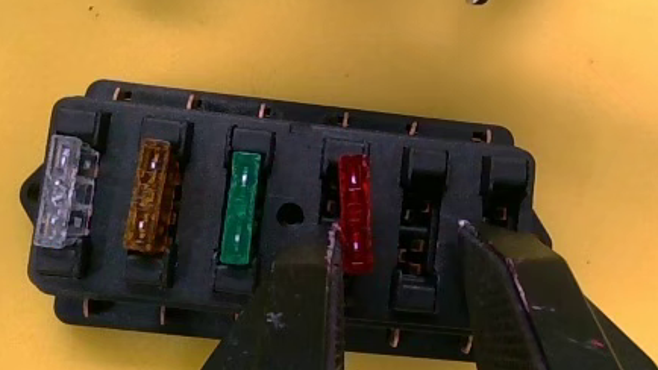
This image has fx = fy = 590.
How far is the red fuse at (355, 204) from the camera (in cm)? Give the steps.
True size ≈ 2.1 cm
Opposite edges: (355, 155), (355, 275)
Size in pixels = 275 − 155 = 120 px
Depth = focal length × true size / size in pixels = 590 × 2.1 / 120 = 10.3 cm
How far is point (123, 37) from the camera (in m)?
0.139
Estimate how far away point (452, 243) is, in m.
0.107
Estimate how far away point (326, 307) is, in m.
0.072
